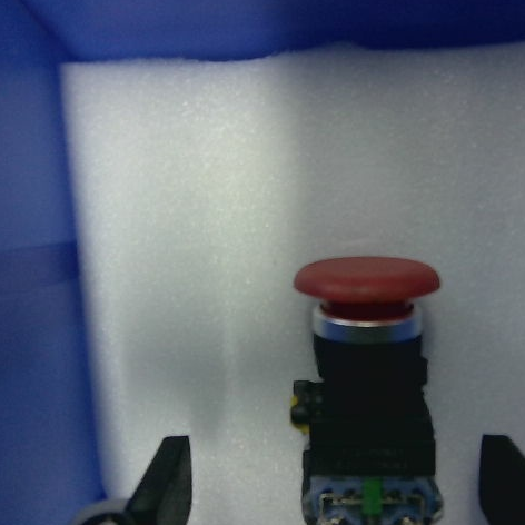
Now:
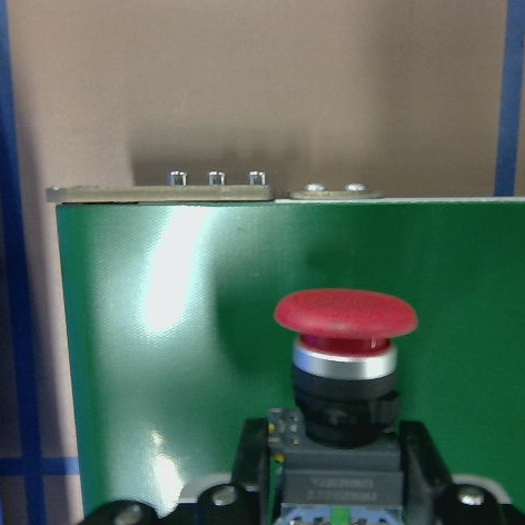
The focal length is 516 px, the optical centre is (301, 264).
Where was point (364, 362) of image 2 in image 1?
moved
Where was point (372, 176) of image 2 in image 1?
out of view
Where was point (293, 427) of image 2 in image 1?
moved
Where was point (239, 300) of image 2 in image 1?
out of view
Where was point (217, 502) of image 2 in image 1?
on the gripper
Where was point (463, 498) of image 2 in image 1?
on the gripper
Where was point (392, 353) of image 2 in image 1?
moved
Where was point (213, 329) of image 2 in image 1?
out of view
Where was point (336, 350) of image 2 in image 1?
moved
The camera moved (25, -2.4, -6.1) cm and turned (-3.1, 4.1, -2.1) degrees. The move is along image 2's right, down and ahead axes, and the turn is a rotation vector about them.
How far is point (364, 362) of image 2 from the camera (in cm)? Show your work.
In image 1: it moved, so can't triangulate
Depth ≈ 13.7 cm
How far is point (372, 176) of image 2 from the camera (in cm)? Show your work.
In image 1: out of view, so can't triangulate
Depth ≈ 25.1 cm
